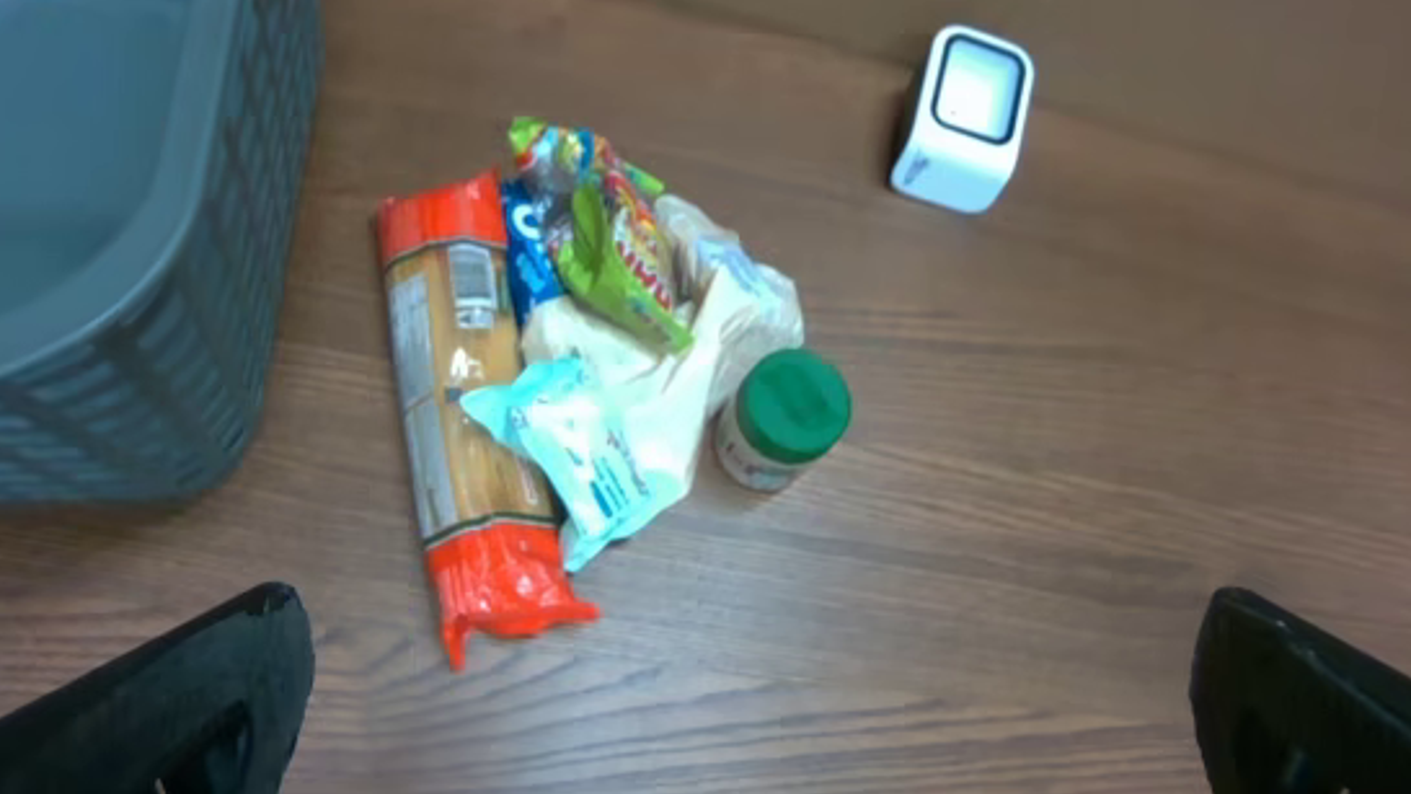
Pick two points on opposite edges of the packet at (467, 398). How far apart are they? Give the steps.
Physical span ~ 27.8 cm
Edges: (420, 194), (522, 635)
Span in pixels = sqrt((522 - 420)**2 + (635 - 194)**2) = 453 px
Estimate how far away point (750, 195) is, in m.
0.663
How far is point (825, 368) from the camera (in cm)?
51.2
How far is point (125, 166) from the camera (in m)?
0.515
